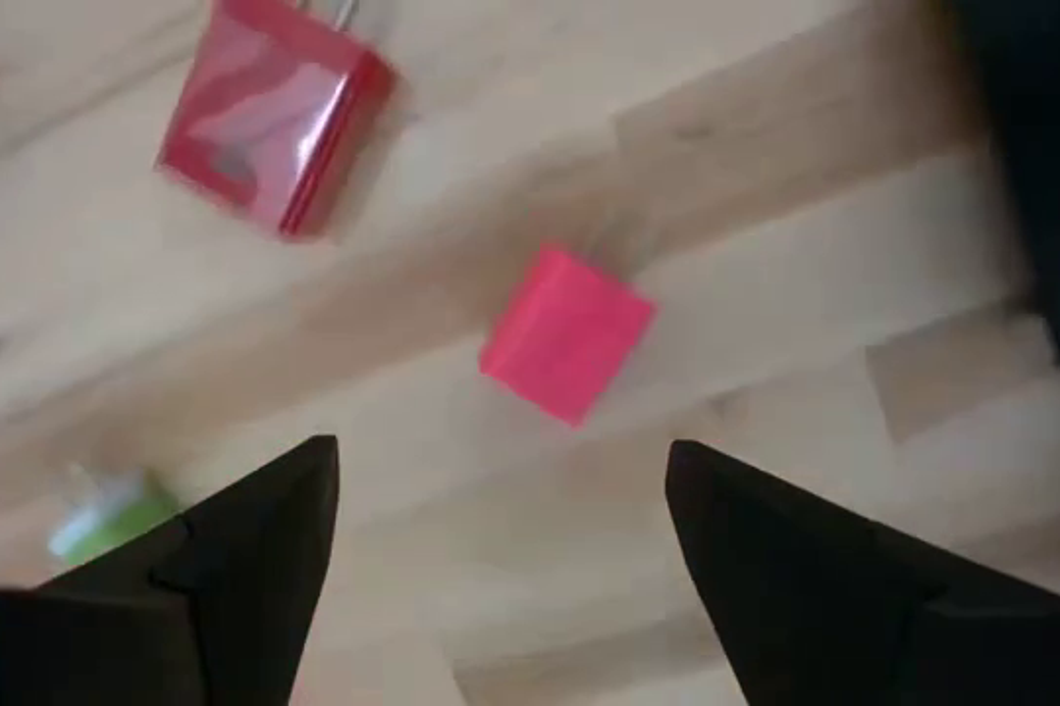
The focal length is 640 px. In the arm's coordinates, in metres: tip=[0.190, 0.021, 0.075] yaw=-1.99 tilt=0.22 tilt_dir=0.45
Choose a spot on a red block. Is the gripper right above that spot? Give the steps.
Red block: at (564, 336)
Going straight down, the gripper lands at: (527, 377)
Error right in the picture ≈ 0.009 m
Error up in the picture ≈ 0.012 m
Picture right, in the arm's axes = (cos(yaw), sin(yaw)) = (cos(-1.99), sin(-1.99)) = (-0.407, -0.913)
Picture up, in the arm's axes = (-sin(yaw), cos(yaw)) = (0.913, -0.407)
Move = error right × picture right + error up × picture up = 0.009 × (-0.407, -0.913) + 0.012 × (0.913, -0.407) = (0.007, -0.013) m
New position = tip + move = (0.190, 0.021) + (0.007, -0.013) = (0.197, 0.008) m
Distance to move = √(0.007² + (-0.013)²) = 0.015 m
Lined up (within 0.02 m)? 0.015 < 0.02, so yes
